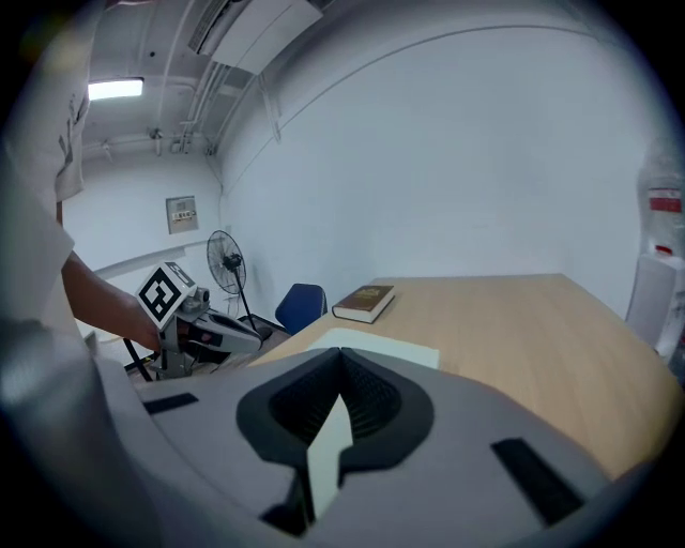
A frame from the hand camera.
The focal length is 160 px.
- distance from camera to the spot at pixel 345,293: 46.8 inches.
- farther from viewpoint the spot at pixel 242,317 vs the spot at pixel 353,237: The spot at pixel 242,317.
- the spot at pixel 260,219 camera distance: 63.5 inches.
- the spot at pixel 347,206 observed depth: 38.6 inches.
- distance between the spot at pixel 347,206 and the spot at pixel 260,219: 44.7 inches.
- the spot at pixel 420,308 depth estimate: 20.1 inches.
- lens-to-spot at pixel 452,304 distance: 18.9 inches.
